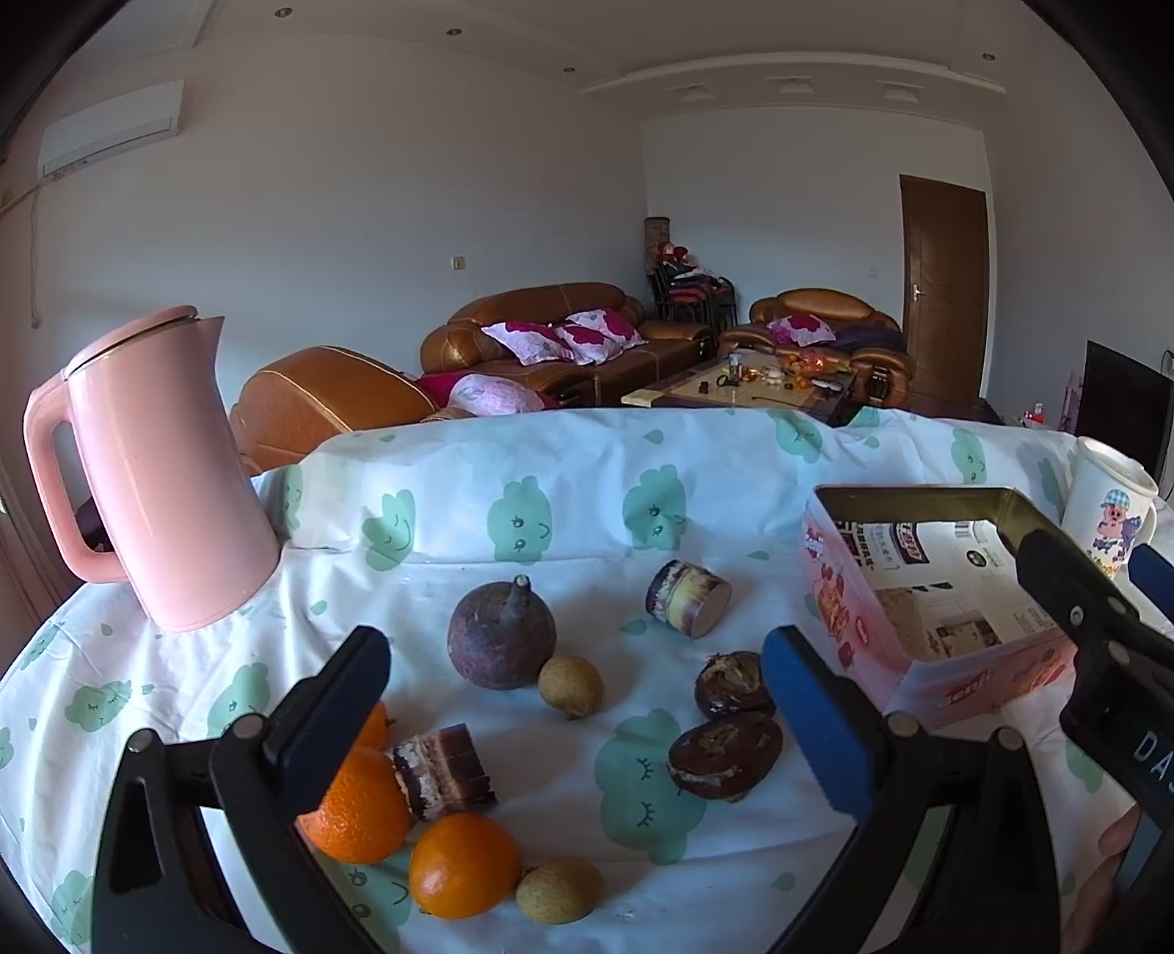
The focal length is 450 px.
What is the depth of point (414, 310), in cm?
236.7
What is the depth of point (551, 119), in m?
2.646
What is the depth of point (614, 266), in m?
3.711
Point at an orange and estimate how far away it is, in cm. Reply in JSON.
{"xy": [467, 862], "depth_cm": 9.8}
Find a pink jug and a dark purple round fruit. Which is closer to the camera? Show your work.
Pink jug: pixel (189, 531), depth ≈ 22.2 cm
Dark purple round fruit: pixel (499, 627), depth ≈ 17.9 cm
Comparison: 17.9 < 22.2
Closer to the camera: dark purple round fruit
